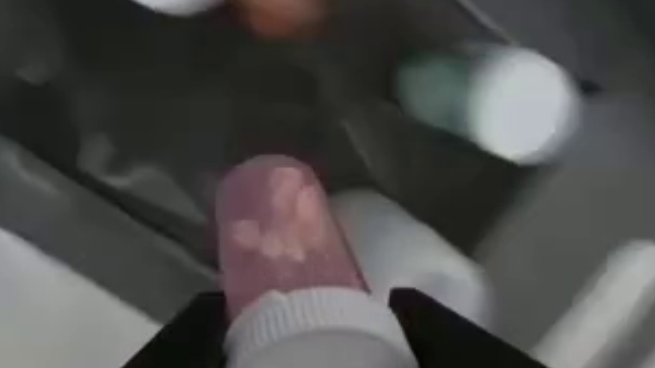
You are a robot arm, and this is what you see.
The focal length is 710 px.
Q: Check if the spot at pixel [636, 1] is closer to camera than the spot at pixel [223, 347]. Reply YES or NO.
A: NO
Q: In the actual world, the spot at pixel [636, 1] is how far from the spot at pixel [223, 347]?
A: approx 21.6 cm
Q: Say how far the spot at pixel [564, 234] is from the spot at pixel [146, 286].
A: Approximately 14.9 cm.
